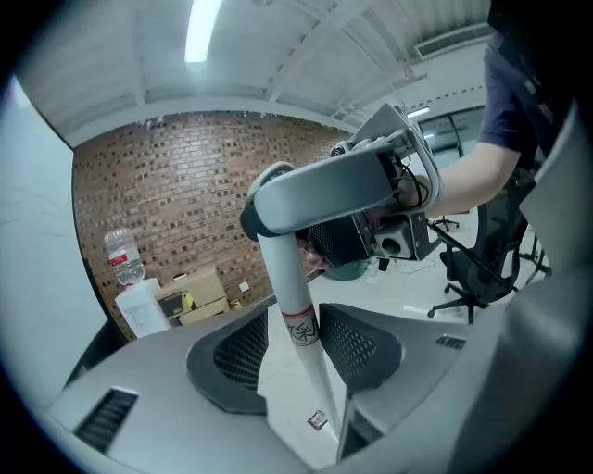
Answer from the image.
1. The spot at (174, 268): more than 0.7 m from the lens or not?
yes
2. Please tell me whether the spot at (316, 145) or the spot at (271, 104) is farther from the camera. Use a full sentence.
Depth comparison of the spot at (316, 145) and the spot at (271, 104): the farther is the spot at (316, 145).
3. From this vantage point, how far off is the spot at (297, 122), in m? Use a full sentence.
Measured from the camera, the spot at (297, 122) is 1.93 m away.
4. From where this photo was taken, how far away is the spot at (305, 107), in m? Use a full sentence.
The distance from the camera to the spot at (305, 107) comes out to 2.10 m.
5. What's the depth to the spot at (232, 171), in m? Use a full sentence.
The z-distance from the camera to the spot at (232, 171) is 1.40 m.
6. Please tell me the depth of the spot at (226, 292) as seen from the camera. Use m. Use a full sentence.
The photo places the spot at (226, 292) at a depth of 1.34 m.
